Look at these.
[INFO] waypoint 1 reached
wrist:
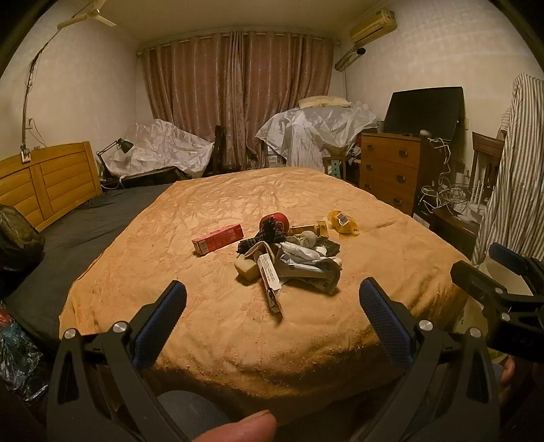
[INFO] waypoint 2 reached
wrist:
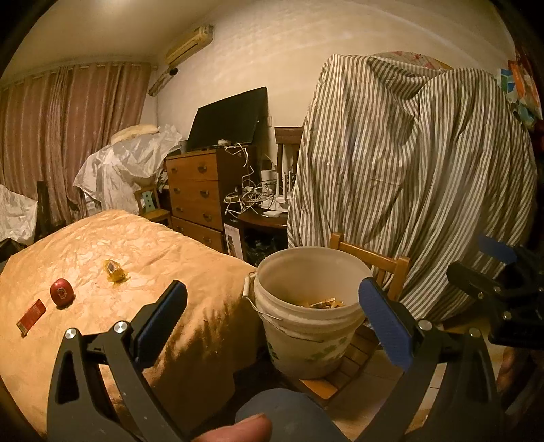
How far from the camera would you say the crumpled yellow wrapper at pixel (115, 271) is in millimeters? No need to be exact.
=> 422 mm.
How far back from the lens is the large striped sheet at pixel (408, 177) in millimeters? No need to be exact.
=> 669 mm.
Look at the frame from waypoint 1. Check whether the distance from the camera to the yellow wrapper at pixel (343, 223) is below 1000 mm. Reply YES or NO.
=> YES.
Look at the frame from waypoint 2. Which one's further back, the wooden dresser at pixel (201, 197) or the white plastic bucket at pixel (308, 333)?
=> The wooden dresser.
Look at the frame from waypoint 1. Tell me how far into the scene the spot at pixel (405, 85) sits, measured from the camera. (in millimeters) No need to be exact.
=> 1374 mm.
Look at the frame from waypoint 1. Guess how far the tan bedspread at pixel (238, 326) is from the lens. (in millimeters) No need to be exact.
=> 303 mm.
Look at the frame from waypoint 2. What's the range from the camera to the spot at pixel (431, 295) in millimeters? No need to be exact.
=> 635 mm.
